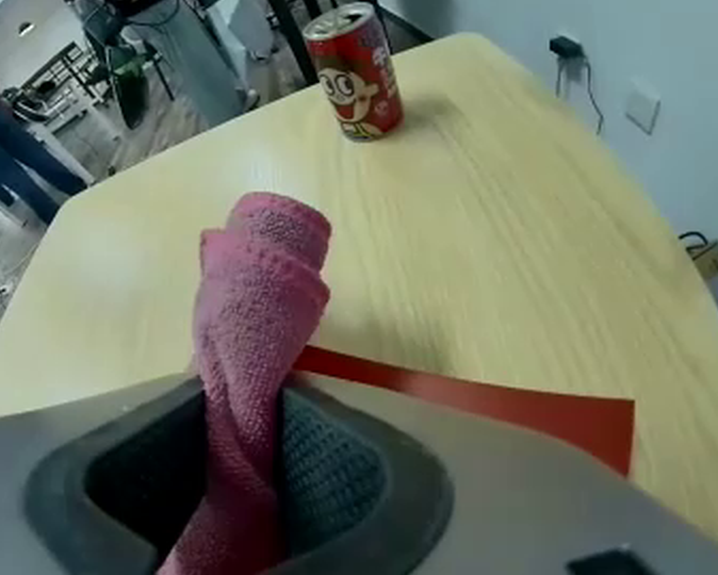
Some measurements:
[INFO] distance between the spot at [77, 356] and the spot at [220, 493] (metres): 0.208
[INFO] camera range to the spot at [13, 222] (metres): 1.984
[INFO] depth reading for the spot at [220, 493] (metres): 0.092
